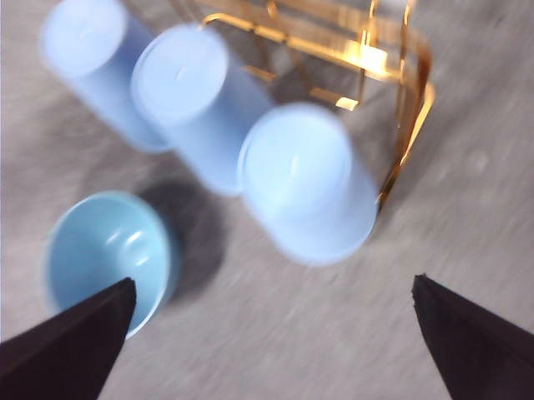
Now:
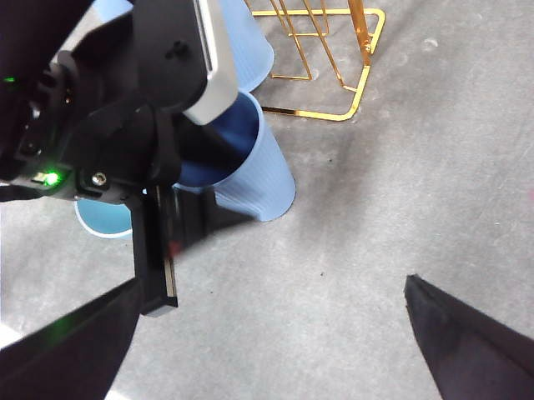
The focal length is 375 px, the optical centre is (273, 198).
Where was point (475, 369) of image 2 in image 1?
on the gripper
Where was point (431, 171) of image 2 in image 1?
hidden
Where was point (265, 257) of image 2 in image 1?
[251, 366]
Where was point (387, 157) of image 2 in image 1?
[398, 294]
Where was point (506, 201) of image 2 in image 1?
hidden
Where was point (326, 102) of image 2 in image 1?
hidden
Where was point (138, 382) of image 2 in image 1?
out of view
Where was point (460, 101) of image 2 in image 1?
[492, 252]
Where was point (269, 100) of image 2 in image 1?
hidden
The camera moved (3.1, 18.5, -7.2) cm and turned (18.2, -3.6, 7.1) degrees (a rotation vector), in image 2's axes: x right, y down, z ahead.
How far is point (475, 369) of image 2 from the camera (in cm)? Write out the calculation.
Same point in image 1: it moves with the camera, so can't triangulate
Estimated depth ~ 8.7 cm
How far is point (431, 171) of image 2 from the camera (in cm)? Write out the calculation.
Same point in image 1: hidden, so can't triangulate
Estimated depth ~ 30.6 cm
